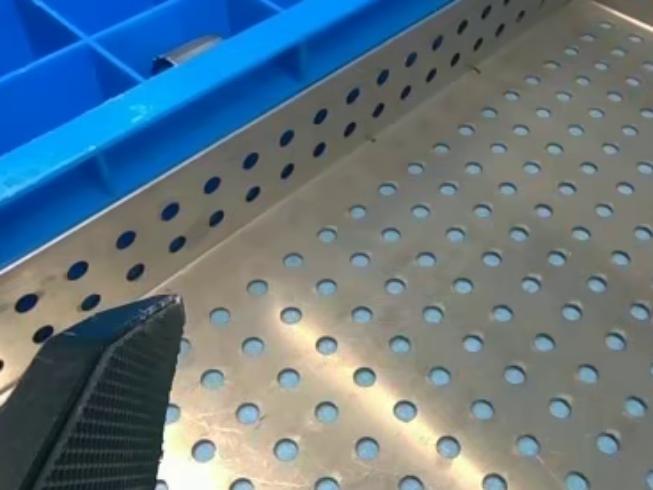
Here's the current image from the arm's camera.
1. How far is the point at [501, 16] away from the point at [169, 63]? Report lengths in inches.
6.0 inches
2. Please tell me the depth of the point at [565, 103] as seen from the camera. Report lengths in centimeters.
30.3 centimeters
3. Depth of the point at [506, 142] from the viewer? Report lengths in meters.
0.286 meters
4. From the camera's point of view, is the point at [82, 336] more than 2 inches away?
Yes
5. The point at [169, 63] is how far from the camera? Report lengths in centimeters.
24.1 centimeters
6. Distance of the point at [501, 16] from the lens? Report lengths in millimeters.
309 millimeters
